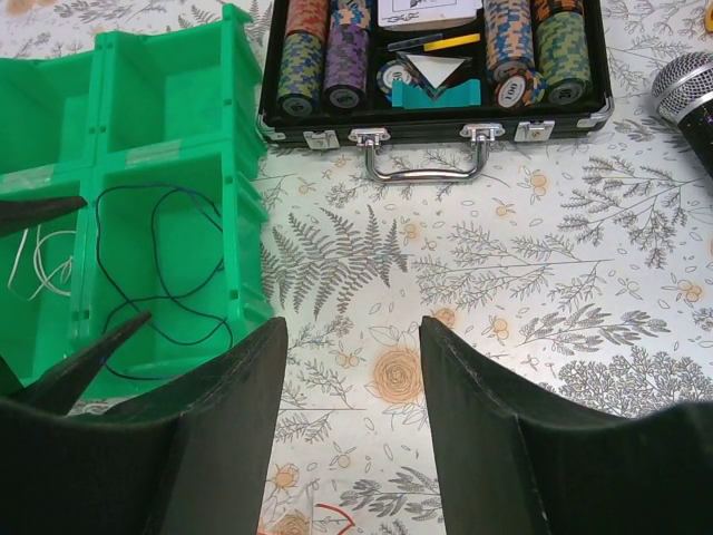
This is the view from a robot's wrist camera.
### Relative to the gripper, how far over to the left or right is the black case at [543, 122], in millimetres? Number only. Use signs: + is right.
+150

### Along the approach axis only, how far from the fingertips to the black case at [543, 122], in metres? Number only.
0.237

